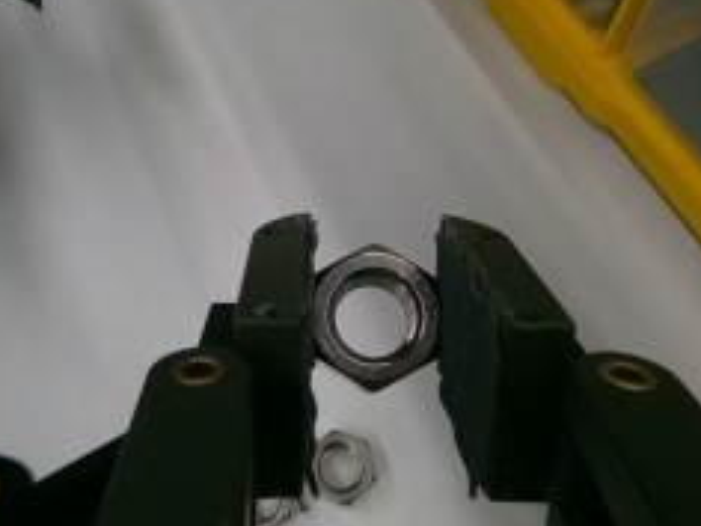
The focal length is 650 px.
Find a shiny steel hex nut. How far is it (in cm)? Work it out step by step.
Location: (340, 441)
Opposite edges: (344, 432), (344, 503)
Size in pixels = 503 - 432 = 71 px
Actual size: about 2.1 cm
Depth = focal length * actual size / size in pixels = 650 * 2.1 / 71 = 19.2 cm
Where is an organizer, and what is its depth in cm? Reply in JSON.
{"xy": [690, 4], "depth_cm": 20.4}
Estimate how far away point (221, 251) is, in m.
0.254
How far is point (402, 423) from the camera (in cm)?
21.9
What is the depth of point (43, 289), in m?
0.253
